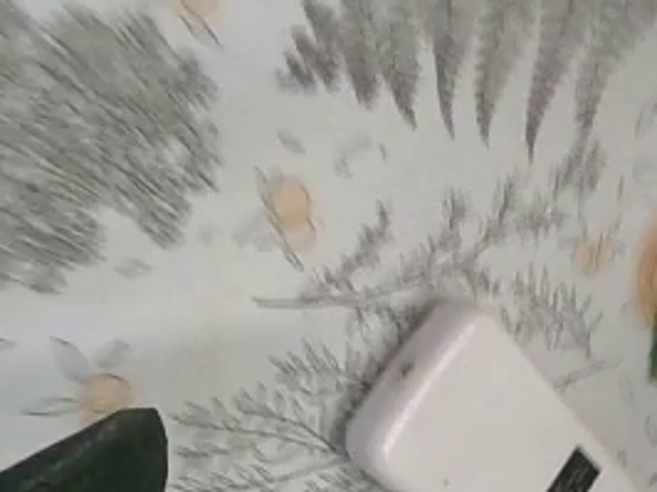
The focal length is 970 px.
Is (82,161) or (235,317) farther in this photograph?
(235,317)

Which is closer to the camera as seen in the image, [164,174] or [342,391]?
[164,174]

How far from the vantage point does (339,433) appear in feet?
0.837

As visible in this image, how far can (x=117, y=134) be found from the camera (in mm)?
211

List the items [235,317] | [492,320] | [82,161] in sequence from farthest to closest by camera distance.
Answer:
[492,320] → [235,317] → [82,161]

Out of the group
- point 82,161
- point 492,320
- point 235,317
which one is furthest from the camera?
point 492,320

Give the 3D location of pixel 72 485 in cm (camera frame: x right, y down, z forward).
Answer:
(-3.0, 2.9, 11.8)

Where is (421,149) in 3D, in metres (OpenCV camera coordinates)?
(0.025, -0.025, 0.253)

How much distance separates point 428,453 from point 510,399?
0.096 ft

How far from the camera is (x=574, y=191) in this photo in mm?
286

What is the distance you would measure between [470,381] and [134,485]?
0.437ft

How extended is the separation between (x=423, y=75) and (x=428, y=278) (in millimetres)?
53

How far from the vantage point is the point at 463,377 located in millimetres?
255

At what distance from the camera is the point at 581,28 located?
276mm

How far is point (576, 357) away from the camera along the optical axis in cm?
29.9

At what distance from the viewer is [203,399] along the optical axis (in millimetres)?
232

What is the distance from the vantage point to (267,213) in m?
0.233

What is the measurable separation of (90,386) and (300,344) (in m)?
0.052

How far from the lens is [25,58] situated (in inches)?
7.86

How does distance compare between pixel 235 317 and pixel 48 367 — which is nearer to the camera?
pixel 48 367

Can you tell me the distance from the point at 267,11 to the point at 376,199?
54 mm

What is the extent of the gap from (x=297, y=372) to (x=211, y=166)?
5.6 cm

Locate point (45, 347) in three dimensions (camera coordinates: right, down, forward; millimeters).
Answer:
(-58, 22, 211)
